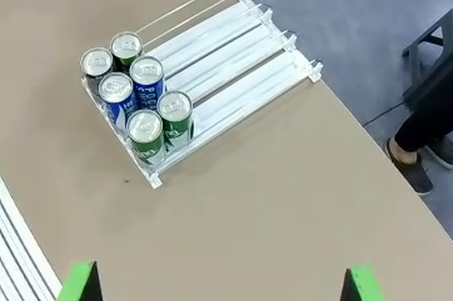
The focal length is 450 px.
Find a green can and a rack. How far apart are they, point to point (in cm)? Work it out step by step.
Green can: pixel (173, 108), depth ≈ 65.3 cm
Rack: pixel (234, 63), depth ≈ 83.9 cm
Difference in the image plane ≈ 14.3 cm
Depth difference = 83.9 - 65.3 = 18.6 cm
Total distance = sqrt(difference in the image plane^2 + depth difference^2) = sqrt(14.3^2 + 18.6^2) = 23.5 cm
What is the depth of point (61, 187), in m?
0.751
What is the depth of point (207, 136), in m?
0.787
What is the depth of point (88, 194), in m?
0.748
